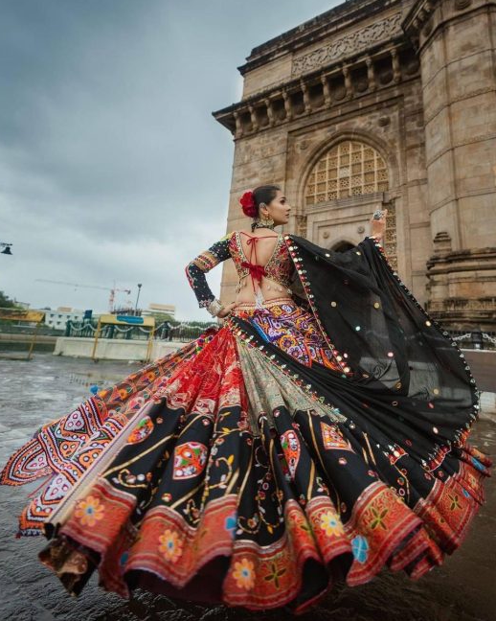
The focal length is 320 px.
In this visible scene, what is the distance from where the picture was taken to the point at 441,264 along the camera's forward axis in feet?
24.6

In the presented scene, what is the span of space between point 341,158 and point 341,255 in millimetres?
10559

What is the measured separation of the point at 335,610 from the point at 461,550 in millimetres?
945

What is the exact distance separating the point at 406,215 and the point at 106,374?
951cm

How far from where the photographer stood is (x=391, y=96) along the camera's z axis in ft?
33.4

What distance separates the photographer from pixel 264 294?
205cm

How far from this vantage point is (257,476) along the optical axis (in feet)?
3.71

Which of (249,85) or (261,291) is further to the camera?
(249,85)

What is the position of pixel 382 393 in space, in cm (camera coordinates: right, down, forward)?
(66, 40, 157)

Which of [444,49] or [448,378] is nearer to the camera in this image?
[448,378]

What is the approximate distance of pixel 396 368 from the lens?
1.70 m

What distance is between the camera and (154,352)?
12.6 m

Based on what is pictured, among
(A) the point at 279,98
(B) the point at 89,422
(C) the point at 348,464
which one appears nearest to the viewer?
(C) the point at 348,464

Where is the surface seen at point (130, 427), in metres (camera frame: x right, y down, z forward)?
(-0.42, 0.42, 1.17)

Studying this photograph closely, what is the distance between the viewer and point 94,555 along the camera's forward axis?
875mm

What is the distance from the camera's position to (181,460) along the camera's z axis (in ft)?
3.55

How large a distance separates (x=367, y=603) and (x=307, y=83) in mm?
13791

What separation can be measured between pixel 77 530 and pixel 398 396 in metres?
1.42

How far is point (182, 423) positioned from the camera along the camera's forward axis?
1250 millimetres

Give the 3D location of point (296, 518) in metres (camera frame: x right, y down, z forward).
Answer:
(0.14, 0.61, 0.94)

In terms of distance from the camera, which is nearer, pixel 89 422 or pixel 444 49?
pixel 89 422

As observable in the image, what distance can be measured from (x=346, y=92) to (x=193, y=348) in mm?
12489

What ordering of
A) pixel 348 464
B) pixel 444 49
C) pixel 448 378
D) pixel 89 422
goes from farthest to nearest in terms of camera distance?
pixel 444 49
pixel 448 378
pixel 89 422
pixel 348 464
